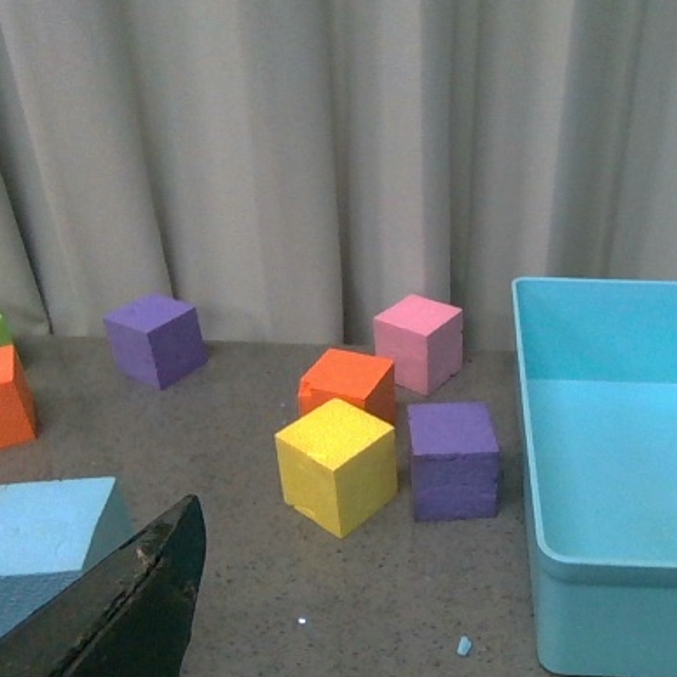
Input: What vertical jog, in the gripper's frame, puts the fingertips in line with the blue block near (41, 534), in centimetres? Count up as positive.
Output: -17.2
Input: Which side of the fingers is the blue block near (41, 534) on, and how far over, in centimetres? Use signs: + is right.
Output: -19.2
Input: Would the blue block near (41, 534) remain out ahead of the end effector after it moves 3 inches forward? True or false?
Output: true
